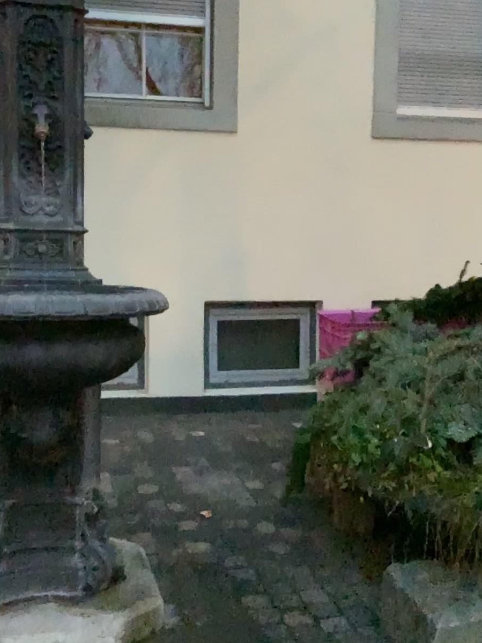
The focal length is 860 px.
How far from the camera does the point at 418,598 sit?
2411 mm

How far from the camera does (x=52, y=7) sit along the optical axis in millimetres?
2476

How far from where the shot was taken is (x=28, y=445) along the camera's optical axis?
2.27 m

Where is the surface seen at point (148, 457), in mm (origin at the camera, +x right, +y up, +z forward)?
(-450, -662, 4190)

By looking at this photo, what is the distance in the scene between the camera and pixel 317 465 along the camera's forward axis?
3.26m

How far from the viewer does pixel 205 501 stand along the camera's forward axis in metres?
3.63

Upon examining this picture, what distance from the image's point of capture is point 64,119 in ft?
8.12

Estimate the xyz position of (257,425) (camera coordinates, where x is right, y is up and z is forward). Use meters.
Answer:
(0.09, -0.59, 4.92)

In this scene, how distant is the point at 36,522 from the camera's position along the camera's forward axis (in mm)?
2562

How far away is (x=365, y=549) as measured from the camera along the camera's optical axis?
124 inches

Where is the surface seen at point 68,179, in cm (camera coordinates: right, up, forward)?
(-51, 42, 253)

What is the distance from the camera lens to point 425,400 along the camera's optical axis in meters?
2.81

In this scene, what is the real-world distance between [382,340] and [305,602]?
1.04m
